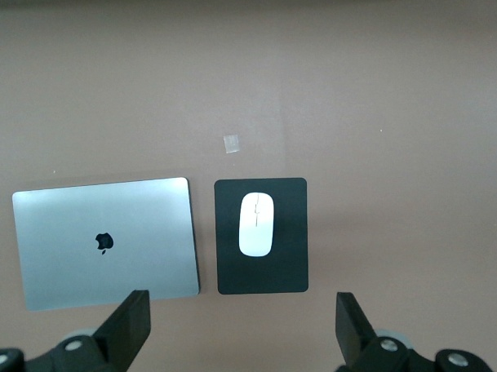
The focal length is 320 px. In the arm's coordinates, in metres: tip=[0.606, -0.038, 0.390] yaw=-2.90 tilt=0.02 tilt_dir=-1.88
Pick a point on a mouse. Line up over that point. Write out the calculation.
Mouse: at (256, 214)
Going straight down, the gripper lands at: (256, 199)
Gap right in the picture ≈ 0.000 m
Gap up in the picture ≈ -0.025 m
Picture right, in the arm's axes = (cos(yaw), sin(yaw)) = (cos(-2.90), sin(-2.90)) = (-0.971, -0.239)
Picture up, in the arm's axes = (-sin(yaw), cos(yaw)) = (0.239, -0.971)
Move = gap right × picture right + gap up × picture up = 0.000 × (-0.971, -0.239) + (-0.025) × (0.239, -0.971) = (-0.006, 0.024) m
Target = tip + move = (0.606, -0.038) + (-0.006, 0.024) = (0.600, -0.014) m
Length of the move = √((-0.006)² + 0.024²) = 0.025 m
Lined up before moving (within 0.02 m)? 0.025 ≥ 0.02, so no
